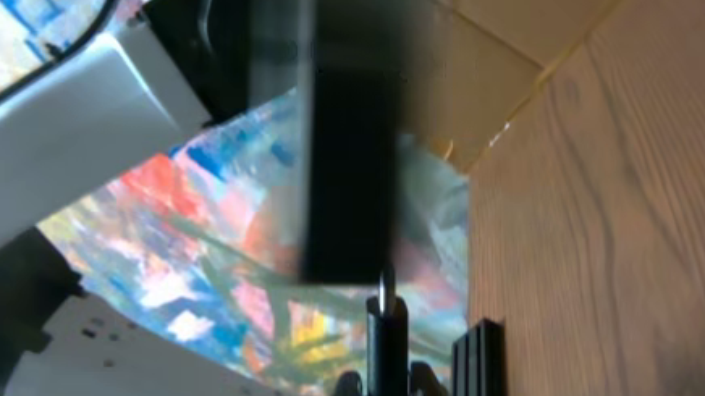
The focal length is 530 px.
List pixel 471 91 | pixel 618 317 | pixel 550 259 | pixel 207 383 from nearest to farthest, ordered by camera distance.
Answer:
1. pixel 207 383
2. pixel 618 317
3. pixel 550 259
4. pixel 471 91

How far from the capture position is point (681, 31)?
500mm

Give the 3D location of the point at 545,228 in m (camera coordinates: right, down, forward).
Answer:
(0.209, 0.033, 0.559)

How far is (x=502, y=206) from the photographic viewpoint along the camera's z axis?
68.7cm

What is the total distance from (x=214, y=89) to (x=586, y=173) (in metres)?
0.438

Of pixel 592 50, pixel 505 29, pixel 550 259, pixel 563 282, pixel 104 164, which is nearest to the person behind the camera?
pixel 104 164

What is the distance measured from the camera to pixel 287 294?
3.962 feet

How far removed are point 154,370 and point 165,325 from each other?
1132 mm

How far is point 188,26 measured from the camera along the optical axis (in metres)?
0.211

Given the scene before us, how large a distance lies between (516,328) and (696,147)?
9.16 inches

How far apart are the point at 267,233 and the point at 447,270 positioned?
374 millimetres

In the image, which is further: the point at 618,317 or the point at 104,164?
the point at 618,317

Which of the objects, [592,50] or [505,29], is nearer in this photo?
[592,50]

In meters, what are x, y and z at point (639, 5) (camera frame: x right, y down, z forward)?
(0.334, -0.224, 0.603)

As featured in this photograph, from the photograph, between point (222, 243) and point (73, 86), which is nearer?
point (73, 86)

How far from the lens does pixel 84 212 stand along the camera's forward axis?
1.153 metres

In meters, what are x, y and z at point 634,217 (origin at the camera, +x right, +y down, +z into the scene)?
(0.239, 0.017, 0.435)

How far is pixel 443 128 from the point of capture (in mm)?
840

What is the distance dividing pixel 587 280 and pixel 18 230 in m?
0.423

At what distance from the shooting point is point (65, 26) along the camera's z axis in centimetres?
87.3

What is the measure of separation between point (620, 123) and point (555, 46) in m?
0.242

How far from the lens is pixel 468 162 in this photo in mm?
866

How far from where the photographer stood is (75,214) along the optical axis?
1.163 m
